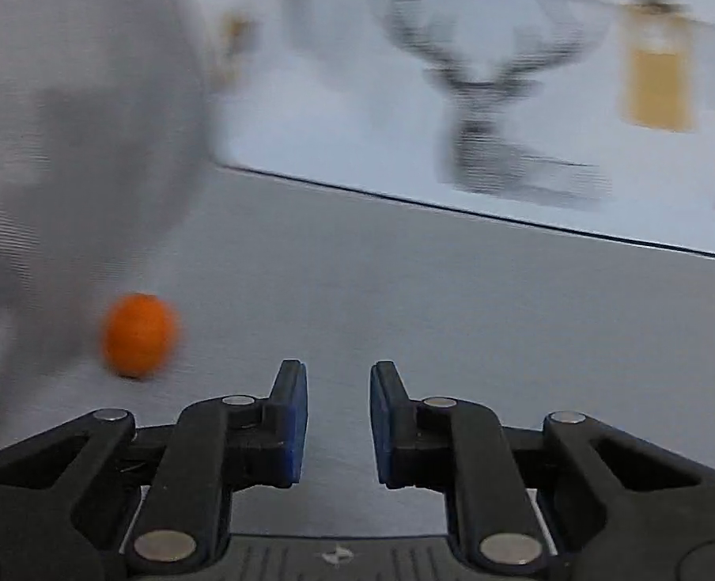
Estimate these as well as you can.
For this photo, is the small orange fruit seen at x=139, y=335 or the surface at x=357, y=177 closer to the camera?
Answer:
the small orange fruit seen at x=139, y=335
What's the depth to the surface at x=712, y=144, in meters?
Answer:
approx. 0.426 m
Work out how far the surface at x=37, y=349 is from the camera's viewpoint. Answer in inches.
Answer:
approx. 8.6 in
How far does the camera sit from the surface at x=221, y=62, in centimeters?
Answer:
approx. 35.5 cm
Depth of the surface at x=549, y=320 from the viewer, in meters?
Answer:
approx. 0.310 m
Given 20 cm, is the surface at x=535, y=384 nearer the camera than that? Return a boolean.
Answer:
false
